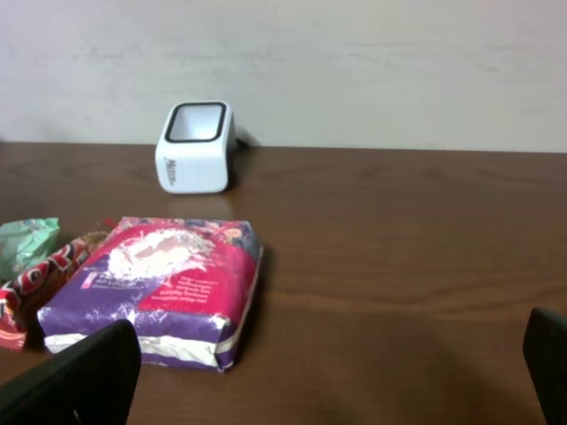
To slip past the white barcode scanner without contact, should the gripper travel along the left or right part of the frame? Right
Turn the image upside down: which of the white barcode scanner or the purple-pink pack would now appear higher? The purple-pink pack
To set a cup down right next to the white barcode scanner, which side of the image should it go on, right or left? Left
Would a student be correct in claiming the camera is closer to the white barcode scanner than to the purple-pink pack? No
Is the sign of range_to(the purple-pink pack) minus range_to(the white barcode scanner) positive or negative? Negative
